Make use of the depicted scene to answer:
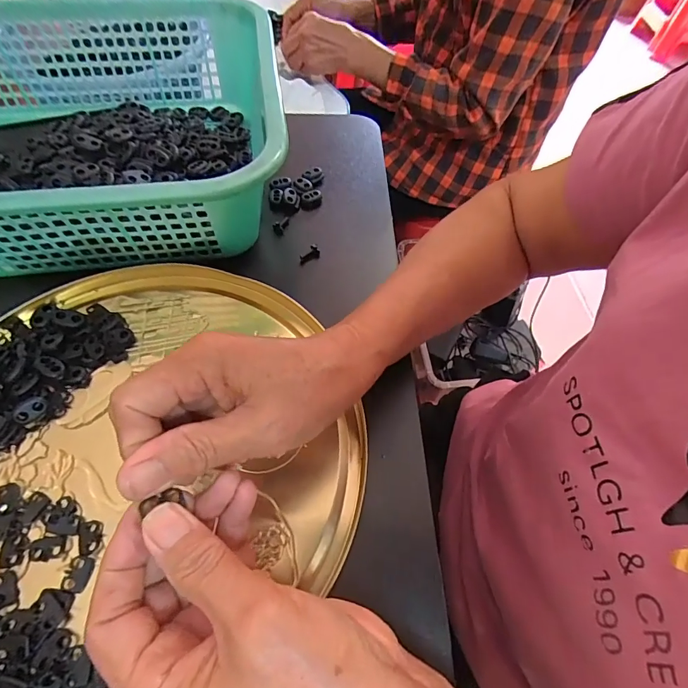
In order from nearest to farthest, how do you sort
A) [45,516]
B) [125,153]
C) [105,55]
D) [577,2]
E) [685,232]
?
[685,232], [45,516], [125,153], [105,55], [577,2]

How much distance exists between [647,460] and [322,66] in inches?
27.89

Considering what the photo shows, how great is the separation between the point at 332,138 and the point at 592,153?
28.6 centimetres

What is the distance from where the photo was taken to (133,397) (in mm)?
176

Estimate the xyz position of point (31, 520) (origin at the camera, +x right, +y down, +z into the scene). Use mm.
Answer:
(-188, 106, 249)

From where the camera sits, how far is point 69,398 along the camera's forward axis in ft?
0.96

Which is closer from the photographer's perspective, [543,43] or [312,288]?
[312,288]

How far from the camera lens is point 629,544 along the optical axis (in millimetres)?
188

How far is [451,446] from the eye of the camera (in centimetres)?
41.8

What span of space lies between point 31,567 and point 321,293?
0.30 meters

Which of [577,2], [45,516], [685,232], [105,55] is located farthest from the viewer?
[577,2]

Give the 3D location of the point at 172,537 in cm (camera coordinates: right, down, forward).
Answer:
(-6.9, 7.8, 16.7)

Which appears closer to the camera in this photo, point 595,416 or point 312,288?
point 595,416

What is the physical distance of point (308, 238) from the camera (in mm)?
405

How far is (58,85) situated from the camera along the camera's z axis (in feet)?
1.45

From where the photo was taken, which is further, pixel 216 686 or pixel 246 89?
pixel 246 89

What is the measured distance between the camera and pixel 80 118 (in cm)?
41.2

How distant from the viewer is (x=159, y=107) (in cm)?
46.7

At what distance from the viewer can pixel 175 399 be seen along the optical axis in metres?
0.18

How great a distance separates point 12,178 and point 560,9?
2.178ft

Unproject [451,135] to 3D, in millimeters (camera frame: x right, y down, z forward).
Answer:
(180, -348, 692)

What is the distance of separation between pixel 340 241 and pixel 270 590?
31.9cm

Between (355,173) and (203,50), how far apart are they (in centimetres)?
20.7
